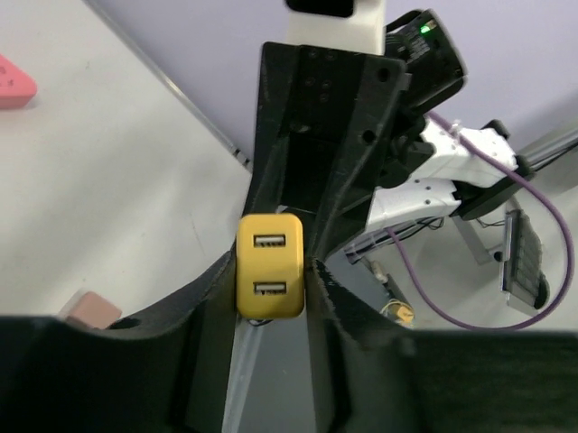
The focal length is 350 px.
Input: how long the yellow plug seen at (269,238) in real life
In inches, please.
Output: 1.6 in
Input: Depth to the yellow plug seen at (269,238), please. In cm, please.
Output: 13.6 cm
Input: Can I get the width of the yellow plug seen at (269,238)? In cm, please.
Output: 2.5 cm
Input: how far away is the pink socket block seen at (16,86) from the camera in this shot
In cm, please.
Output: 37.6 cm
